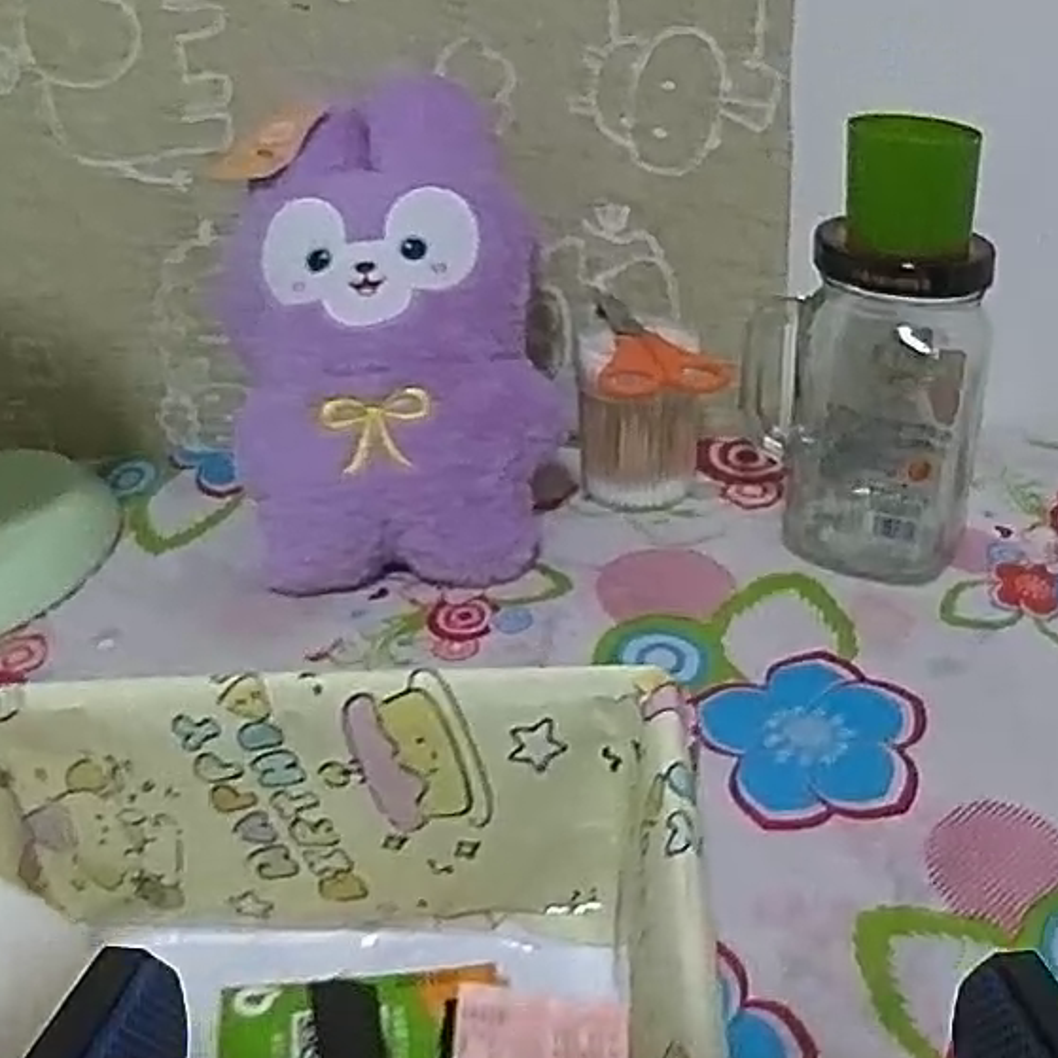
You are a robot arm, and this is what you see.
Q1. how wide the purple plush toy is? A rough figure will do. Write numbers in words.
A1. Twelve centimetres

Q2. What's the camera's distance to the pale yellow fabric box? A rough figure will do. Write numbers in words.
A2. Twenty-nine centimetres

